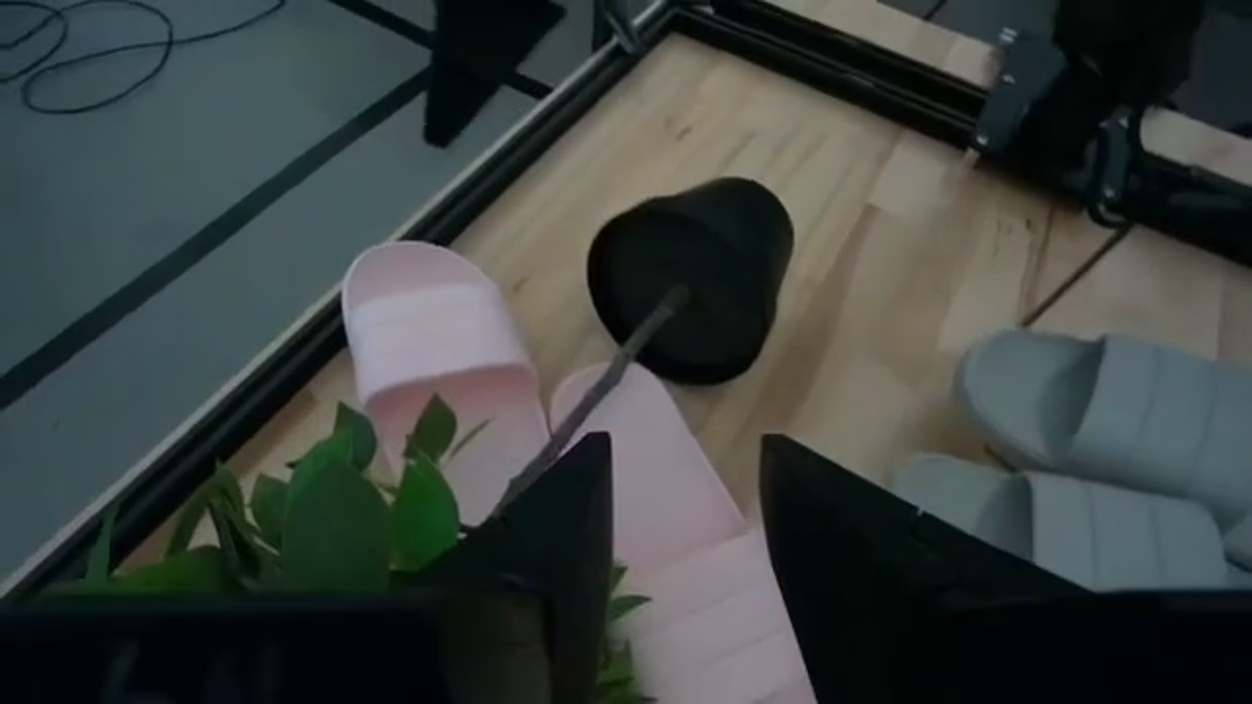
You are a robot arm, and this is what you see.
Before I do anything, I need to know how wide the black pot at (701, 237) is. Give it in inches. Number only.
4.9
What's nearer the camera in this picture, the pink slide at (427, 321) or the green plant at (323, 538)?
green plant
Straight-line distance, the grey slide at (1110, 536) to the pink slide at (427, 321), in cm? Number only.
35.5
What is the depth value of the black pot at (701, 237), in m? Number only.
0.347
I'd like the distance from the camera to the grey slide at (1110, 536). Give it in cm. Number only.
28.0
